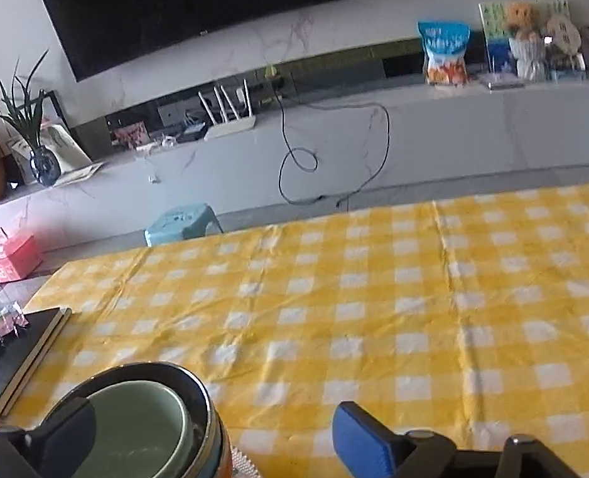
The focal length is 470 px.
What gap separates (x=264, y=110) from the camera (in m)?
1.84

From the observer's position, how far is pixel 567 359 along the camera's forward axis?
34.5 cm

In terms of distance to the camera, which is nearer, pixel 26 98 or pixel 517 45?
pixel 517 45

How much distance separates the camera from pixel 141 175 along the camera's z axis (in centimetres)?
183.0

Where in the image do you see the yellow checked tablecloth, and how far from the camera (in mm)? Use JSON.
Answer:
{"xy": [443, 312], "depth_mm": 440}

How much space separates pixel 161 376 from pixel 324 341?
220 millimetres

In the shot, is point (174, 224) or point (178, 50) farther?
point (178, 50)

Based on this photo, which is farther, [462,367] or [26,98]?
[26,98]

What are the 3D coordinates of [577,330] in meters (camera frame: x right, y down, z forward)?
(0.263, 0.073, 0.369)

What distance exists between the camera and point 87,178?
1.87 m

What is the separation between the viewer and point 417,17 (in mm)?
1641

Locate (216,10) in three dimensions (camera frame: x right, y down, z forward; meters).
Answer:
(-0.263, -0.879, 1.638)

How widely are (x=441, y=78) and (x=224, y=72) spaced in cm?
86.2

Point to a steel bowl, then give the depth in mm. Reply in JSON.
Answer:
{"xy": [189, 385], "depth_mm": 242}

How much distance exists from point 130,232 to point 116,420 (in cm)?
181.9

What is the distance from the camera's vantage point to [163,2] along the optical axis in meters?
1.64

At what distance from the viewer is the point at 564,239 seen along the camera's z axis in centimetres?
49.2

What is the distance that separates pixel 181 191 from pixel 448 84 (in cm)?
112.5

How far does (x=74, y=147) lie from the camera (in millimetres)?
1985
